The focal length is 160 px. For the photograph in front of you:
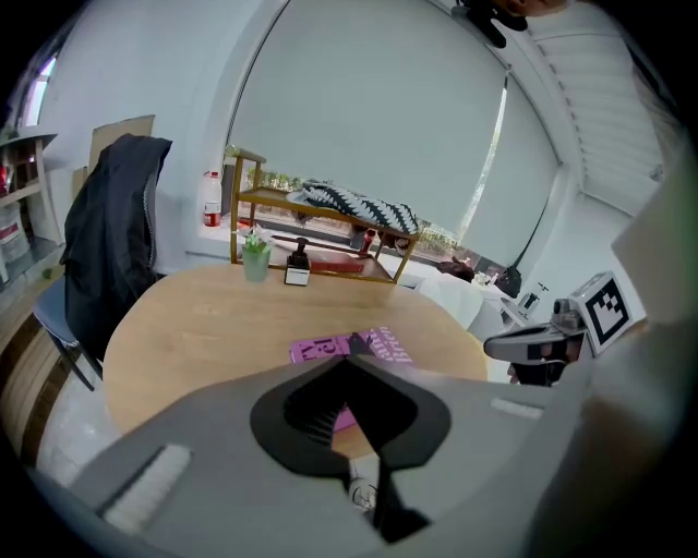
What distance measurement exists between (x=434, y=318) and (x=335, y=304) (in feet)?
1.22

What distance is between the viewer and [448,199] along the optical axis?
1030 millimetres

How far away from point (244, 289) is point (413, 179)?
109.9cm

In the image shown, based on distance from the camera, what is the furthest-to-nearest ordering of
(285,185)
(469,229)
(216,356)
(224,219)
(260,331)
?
(469,229)
(285,185)
(224,219)
(260,331)
(216,356)

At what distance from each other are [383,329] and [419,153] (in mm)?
1071

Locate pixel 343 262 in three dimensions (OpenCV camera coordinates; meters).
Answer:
(0.001, -0.055, 0.684)

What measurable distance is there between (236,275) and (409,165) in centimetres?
108.5

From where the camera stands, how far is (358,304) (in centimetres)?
48.4

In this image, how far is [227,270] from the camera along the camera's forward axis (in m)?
0.43

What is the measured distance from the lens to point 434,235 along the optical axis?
1.35m

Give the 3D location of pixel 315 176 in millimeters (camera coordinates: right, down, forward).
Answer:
(-148, -550, 822)

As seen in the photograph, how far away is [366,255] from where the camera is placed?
0.91m

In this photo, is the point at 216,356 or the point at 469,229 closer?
the point at 216,356

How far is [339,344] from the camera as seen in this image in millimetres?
301

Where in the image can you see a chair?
[57,322]

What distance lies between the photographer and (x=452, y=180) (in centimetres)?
95.0

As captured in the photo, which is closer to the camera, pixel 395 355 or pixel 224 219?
pixel 395 355

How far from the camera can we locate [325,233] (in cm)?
110.4
